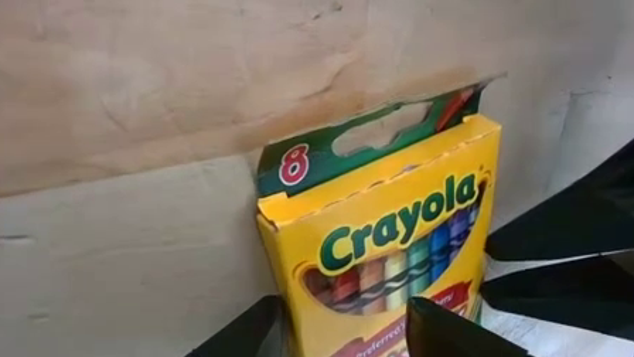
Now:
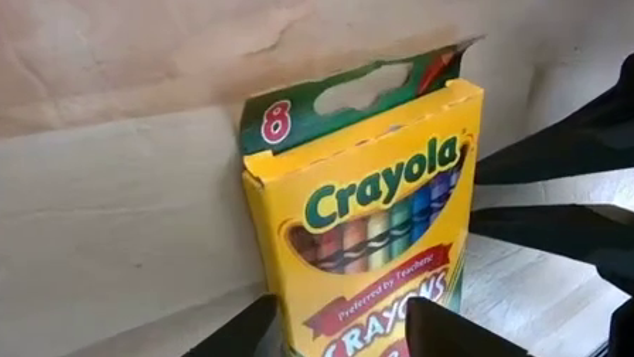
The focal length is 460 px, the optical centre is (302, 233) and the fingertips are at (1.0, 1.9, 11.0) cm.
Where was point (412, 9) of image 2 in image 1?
[443, 50]
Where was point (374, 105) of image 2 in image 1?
[392, 143]
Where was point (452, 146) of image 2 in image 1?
[470, 184]
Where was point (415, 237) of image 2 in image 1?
[434, 276]
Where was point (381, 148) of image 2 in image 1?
[397, 187]
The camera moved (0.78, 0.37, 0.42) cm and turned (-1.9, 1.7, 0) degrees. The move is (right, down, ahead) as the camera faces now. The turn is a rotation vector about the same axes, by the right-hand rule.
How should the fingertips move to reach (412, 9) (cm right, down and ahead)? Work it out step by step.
Same point in image 1: (443, 50)
Lens distortion: small
Without the rotation = (443, 50) rotated by (1.9, -1.7, 0) degrees = (430, 34)
Shift in y = 34 - 9 = 25 px
Pixels from centre = 34 - 233 = -199 px
Depth = (focal length * move down - pixels from centre * move ahead) / shift = (460 * 0.37 - (-199) * 0.42) / 25 = (170.2 - (-83.58)) / 25 = 253.78 / 25 = 10.2 cm
Right of the camera = (x - centre x) * depth / focal length = (412 - 302) * 10.2 / 460 = 2.4 cm
Down from the camera = (y - centre y) * depth / focal length = (9 - 233) * 10.2 / 460 = -5.0 cm
From the fingertips = (right, down, depth) - fingertips = (2.4, -5.0, 10.2) - (1.0, 1.9, 11.0) = (1.4, -6.9, -0.8) cm
Between the fingers? no
